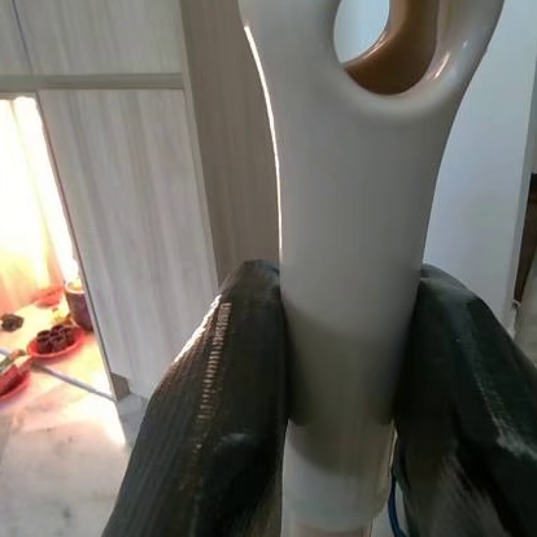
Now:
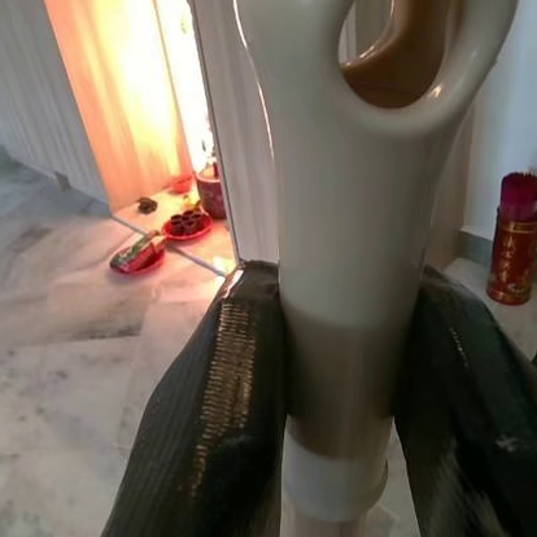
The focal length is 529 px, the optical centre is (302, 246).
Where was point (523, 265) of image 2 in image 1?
hidden
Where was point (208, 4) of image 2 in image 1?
[60, 127]
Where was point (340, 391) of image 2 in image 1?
on the gripper
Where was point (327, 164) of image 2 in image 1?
moved
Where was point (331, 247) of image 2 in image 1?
moved
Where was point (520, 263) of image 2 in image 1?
hidden
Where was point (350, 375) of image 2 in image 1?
on the gripper
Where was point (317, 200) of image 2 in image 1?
moved
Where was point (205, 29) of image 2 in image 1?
[59, 150]
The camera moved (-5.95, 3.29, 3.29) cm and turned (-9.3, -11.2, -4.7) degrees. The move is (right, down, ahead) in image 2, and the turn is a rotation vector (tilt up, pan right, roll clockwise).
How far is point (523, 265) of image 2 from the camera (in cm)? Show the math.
Match in image 1: hidden, so can't triangulate
Depth ≈ 118.7 cm
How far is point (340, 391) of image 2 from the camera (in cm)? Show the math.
Match in image 1: it moves with the camera, so can't triangulate
Depth ≈ 8.0 cm
